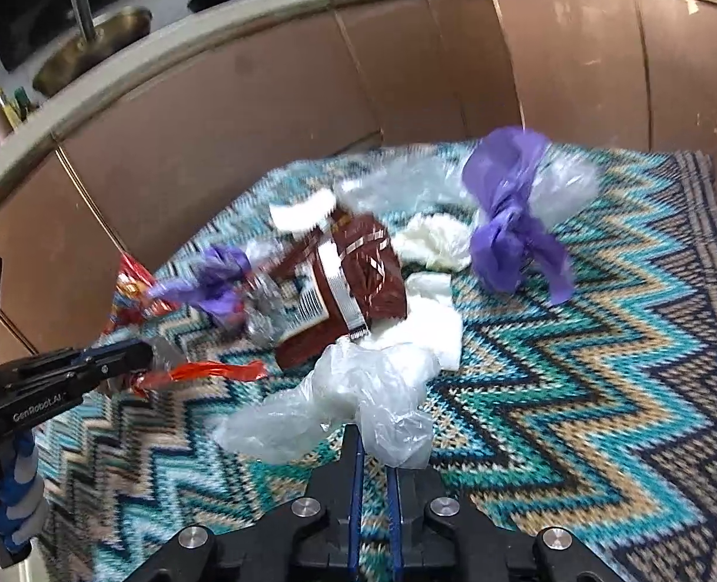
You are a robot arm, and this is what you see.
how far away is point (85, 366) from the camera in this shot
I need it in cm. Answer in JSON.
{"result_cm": 16.7}

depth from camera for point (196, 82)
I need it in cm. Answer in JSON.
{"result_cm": 50.8}

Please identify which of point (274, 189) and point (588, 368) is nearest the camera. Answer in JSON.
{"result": "point (588, 368)"}

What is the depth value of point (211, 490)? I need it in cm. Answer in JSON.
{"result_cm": 16.2}

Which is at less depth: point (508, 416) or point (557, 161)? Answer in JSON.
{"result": "point (508, 416)"}

